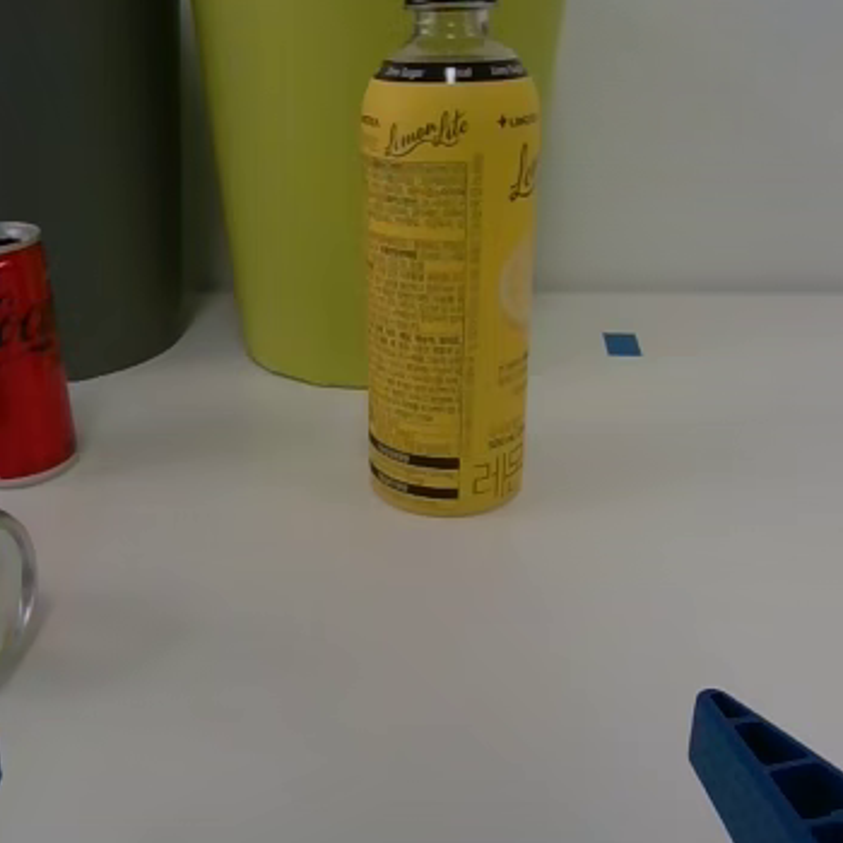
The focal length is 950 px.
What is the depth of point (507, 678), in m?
0.293
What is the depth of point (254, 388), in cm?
51.0
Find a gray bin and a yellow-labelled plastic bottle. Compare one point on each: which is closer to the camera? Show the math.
Gray bin: pixel (59, 75), depth ≈ 44.8 cm
Yellow-labelled plastic bottle: pixel (446, 140), depth ≈ 31.0 cm
Compare the depths: 31.0 < 44.8
Closer to the camera: yellow-labelled plastic bottle
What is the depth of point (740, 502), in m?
0.386
